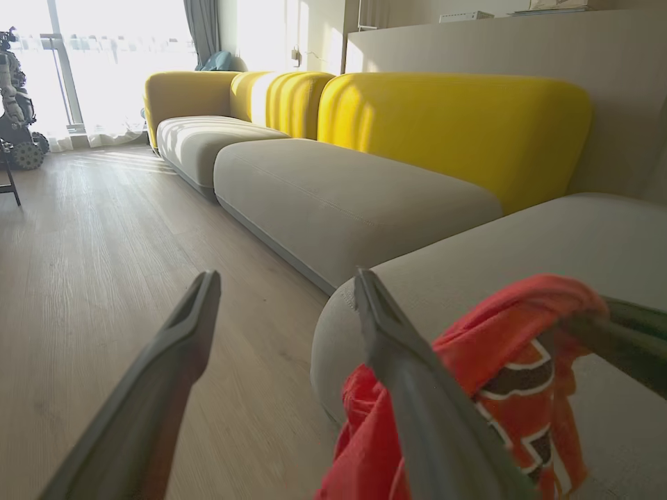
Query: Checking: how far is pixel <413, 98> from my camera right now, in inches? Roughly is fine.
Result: 53 in.
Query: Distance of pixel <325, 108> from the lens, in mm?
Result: About 1756 mm.
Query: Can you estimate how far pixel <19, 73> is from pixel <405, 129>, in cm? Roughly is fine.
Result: Roughly 286 cm.
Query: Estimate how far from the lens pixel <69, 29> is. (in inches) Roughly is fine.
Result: Estimated at 103 in.
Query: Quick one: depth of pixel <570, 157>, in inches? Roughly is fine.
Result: Somewhere near 47 in.
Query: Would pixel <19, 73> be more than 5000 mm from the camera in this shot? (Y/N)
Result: N
